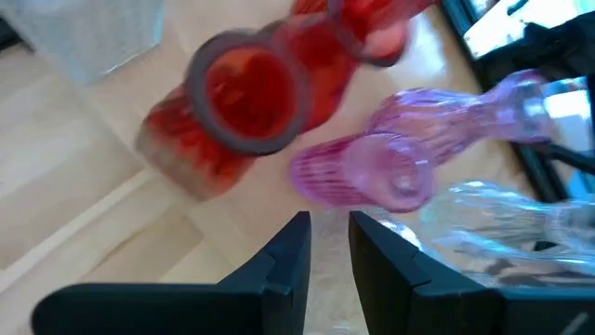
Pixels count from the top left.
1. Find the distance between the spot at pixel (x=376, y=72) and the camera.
17.3in
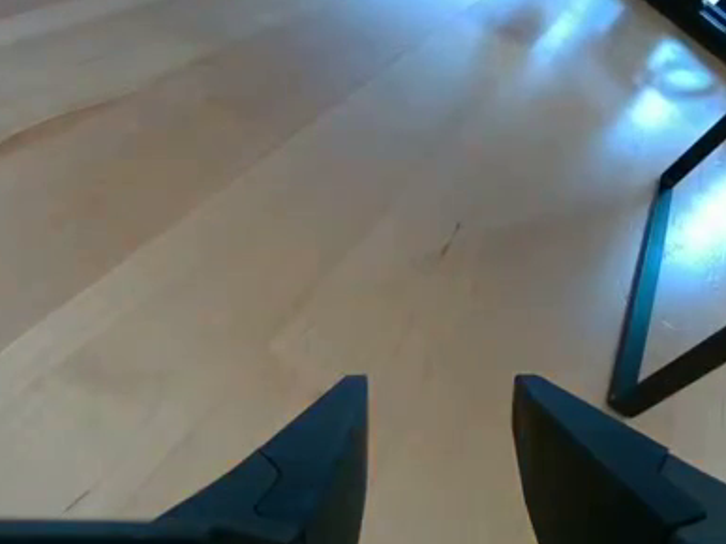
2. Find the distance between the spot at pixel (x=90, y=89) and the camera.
8.3in
